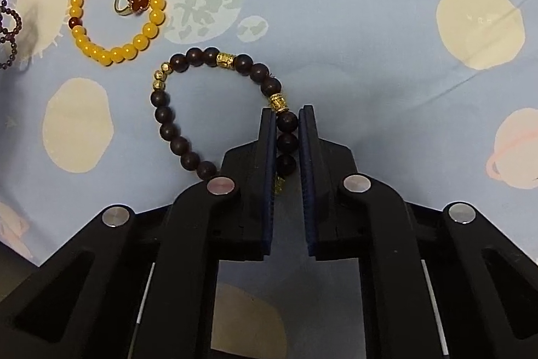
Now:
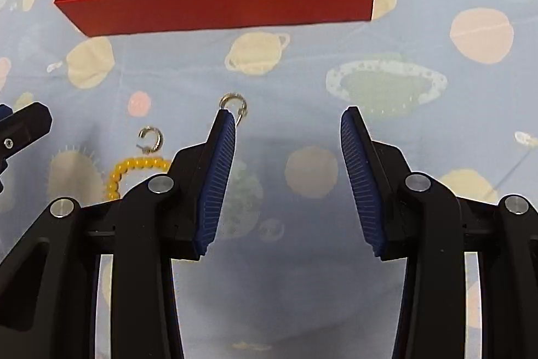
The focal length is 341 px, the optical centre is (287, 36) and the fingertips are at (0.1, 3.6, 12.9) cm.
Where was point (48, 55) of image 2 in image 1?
out of view
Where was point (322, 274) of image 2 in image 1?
[314, 87]
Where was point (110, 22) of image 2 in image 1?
out of view
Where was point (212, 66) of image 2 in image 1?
out of view
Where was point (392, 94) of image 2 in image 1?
out of view
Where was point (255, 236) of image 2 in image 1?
[232, 35]
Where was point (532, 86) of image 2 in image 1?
out of view
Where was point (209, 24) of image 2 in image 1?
out of view
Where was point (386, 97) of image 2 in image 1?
out of view
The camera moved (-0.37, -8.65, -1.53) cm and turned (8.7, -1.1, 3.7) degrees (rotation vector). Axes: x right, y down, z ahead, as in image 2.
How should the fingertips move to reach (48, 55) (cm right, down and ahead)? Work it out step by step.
Same point in image 1: out of view, so can't triangulate
Depth by eye ≈ 26.5 cm
Right of the camera ≈ -22.6 cm
Down from the camera ≈ 1.8 cm
From the fingertips = (right, down, depth) - fingertips = (-22.6, 1.8, 26.5) - (0.1, 3.6, 12.9) = (-22.7, -1.8, 13.6) cm
Between the fingers? no
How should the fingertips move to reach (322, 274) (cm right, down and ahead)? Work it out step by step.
Same point in image 1: (314, 87)
Lens distortion: too large to triangulate
Depth by eye ≈ 14.7 cm
Right of the camera ≈ 1.9 cm
Down from the camera ≈ 12.6 cm
From the fingertips = (right, down, depth) - fingertips = (1.9, 12.6, 14.7) - (0.1, 3.6, 12.9) = (1.8, 9.0, 1.8) cm
Between the fingers? no
